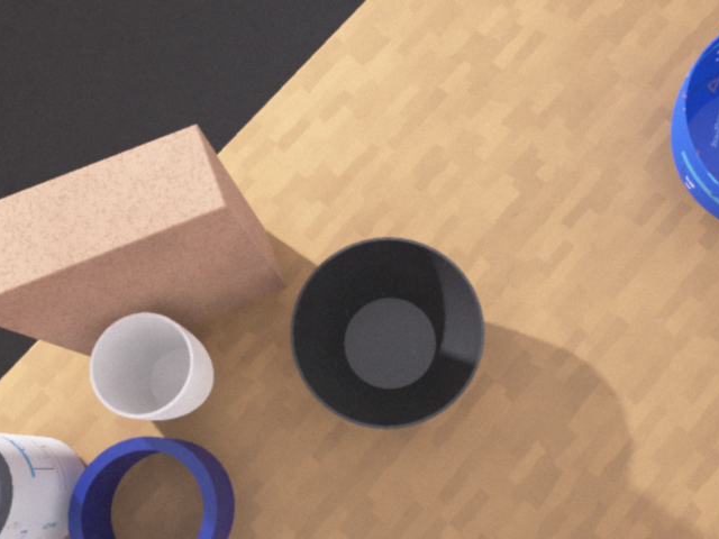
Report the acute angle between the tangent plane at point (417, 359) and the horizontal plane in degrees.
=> 0
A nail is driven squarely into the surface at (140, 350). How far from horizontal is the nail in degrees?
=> 9
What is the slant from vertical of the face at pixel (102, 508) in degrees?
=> 0
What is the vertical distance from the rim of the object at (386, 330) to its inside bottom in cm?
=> 5
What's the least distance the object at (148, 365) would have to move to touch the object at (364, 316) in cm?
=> 5
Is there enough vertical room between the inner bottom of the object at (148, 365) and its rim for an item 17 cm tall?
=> No
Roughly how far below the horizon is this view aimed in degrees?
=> 75
